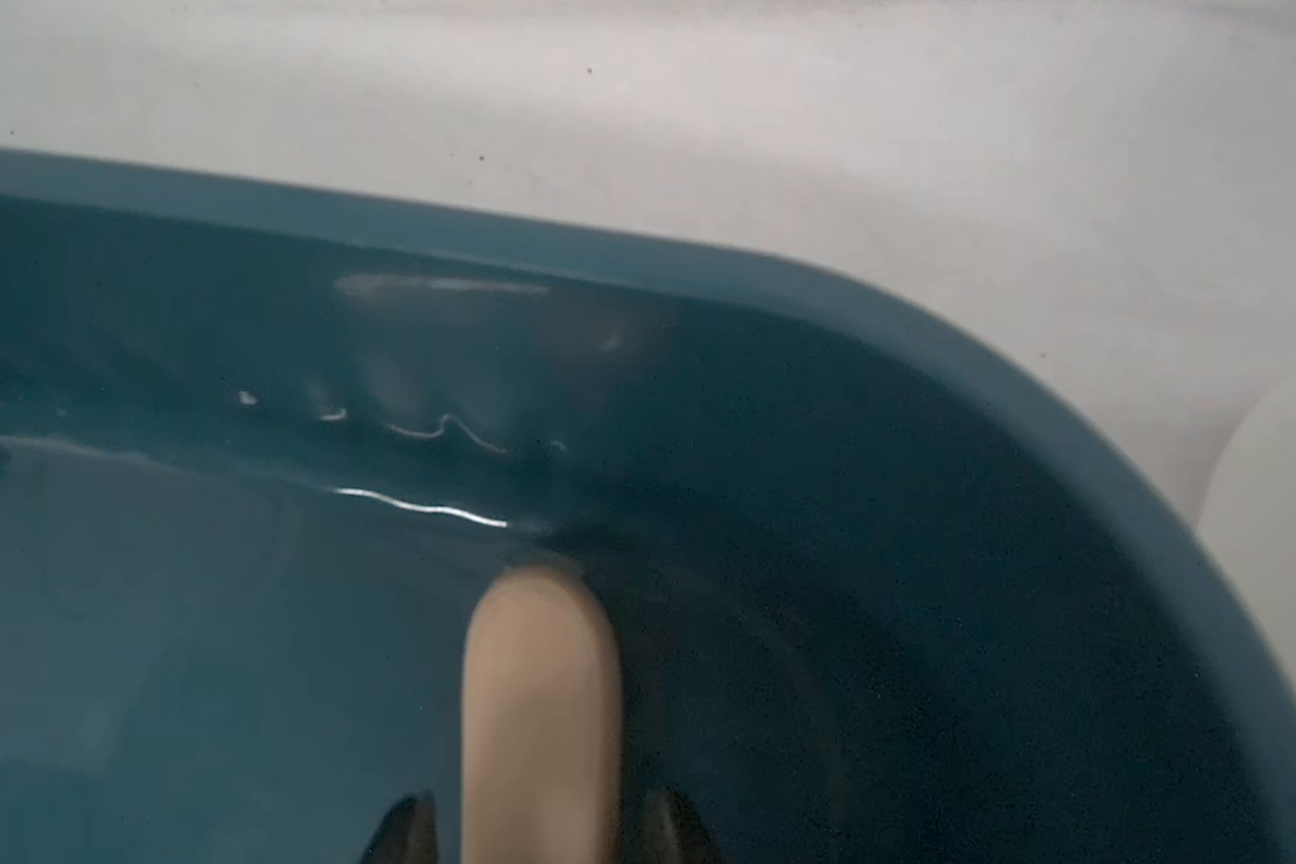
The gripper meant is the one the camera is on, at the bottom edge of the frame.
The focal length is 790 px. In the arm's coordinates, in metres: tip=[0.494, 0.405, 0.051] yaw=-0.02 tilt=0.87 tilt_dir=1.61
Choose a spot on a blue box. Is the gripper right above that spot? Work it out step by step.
Blue box: at (1026, 417)
Spot straight below the gripper: (549, 835)
Error right in the image: about 0.043 m
Error up in the image: about 0.034 m
Image right, in the arm's axes = (cos(yaw), sin(yaw)) = (cos(-0.02), sin(-0.02)) = (1.000, -0.020)
Image up, in the arm's axes = (-sin(yaw), cos(yaw)) = (0.020, 1.000)
Move = error right * image right + error up * image up = 0.043 * (1.000, -0.020) + 0.034 * (0.020, 1.000) = (0.044, 0.033) m
Target = tip + move = (0.494, 0.405) + (0.044, 0.033) = (0.538, 0.438) m
Distance to move = sqrt(0.044^2 + 0.033^2) = 0.055 m
Lined up (within 0.02 m)? 0.055 >= 0.02, so no
